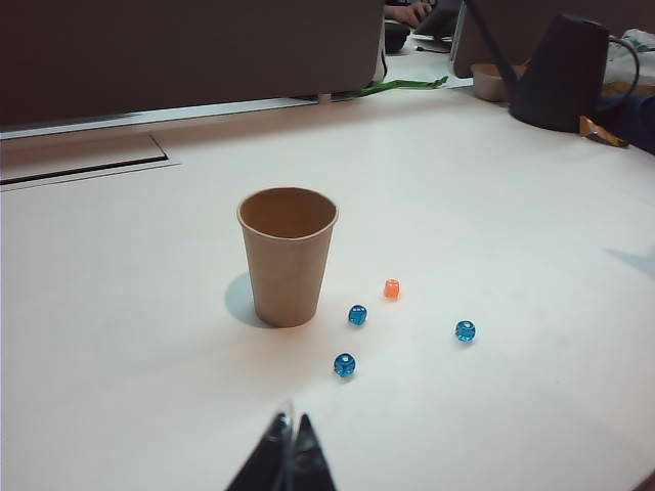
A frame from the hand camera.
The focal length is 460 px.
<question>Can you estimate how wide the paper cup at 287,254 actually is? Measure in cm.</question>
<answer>6.0</answer>
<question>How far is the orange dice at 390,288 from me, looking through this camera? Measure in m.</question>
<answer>0.410</answer>
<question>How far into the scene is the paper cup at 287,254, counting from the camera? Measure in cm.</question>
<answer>31.6</answer>
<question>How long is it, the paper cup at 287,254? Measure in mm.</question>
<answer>109</answer>
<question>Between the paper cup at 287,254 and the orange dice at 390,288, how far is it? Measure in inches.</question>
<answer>5.1</answer>
